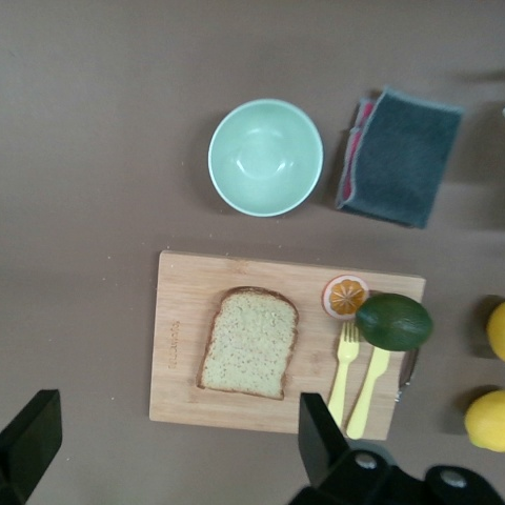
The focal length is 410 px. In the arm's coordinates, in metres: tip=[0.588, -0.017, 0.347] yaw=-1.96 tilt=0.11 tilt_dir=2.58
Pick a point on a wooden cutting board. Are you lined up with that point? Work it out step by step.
Wooden cutting board: at (193, 281)
Spot straight below the gripper: (204, 239)
Offset right in the picture ~ -0.014 m
Offset up in the picture ~ -0.049 m
Picture right, in the arm's axes = (cos(yaw), sin(yaw)) = (cos(-1.96), sin(-1.96)) = (-0.379, -0.925)
Picture up, in the arm's axes = (-sin(yaw), cos(yaw)) = (0.925, -0.379)
Move = offset right * picture right + offset up * picture up = -0.014 * (-0.379, -0.925) + (-0.049) * (0.925, -0.379) = (-0.040, 0.032) m
Target = tip + move = (0.588, -0.017) + (-0.040, 0.032) = (0.548, 0.015) m
Distance to move = sqrt((-0.040)**2 + 0.032**2) = 0.051 m
Lined up (within 0.02 m)? 0.051 >= 0.02, so no
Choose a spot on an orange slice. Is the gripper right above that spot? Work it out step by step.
Orange slice: at (345, 294)
Spot straight below the gripper: (204, 239)
Offset right in the picture ~ 0.173 m
Offset up in the picture ~ -0.065 m
Picture right, in the arm's axes = (cos(yaw), sin(yaw)) = (cos(-1.96), sin(-1.96)) = (-0.379, -0.925)
Picture up, in the arm's axes = (-sin(yaw), cos(yaw)) = (0.925, -0.379)
Move = offset right * picture right + offset up * picture up = 0.173 * (-0.379, -0.925) + (-0.065) * (0.925, -0.379) = (-0.126, -0.135) m
Target = tip + move = (0.588, -0.017) + (-0.126, -0.135) = (0.462, -0.152) m
Distance to move = sqrt((-0.126)**2 + (-0.135)**2) = 0.185 m
Lined up (within 0.02 m)? 0.185 >= 0.02, so no
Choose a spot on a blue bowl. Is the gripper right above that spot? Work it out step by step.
Blue bowl: at (265, 152)
Spot straight below the gripper: (204, 239)
Offset right in the picture ~ 0.072 m
Offset up in the picture ~ 0.105 m
Picture right, in the arm's axes = (cos(yaw), sin(yaw)) = (cos(-1.96), sin(-1.96)) = (-0.379, -0.925)
Picture up, in the arm's axes = (-sin(yaw), cos(yaw)) = (0.925, -0.379)
Move = offset right * picture right + offset up * picture up = 0.072 * (-0.379, -0.925) + 0.105 * (0.925, -0.379) = (0.070, -0.106) m
Target = tip + move = (0.588, -0.017) + (0.070, -0.106) = (0.658, -0.123) m
Distance to move = sqrt(0.070**2 + (-0.106)**2) = 0.127 m
Lined up (within 0.02 m)? 0.127 >= 0.02, so no
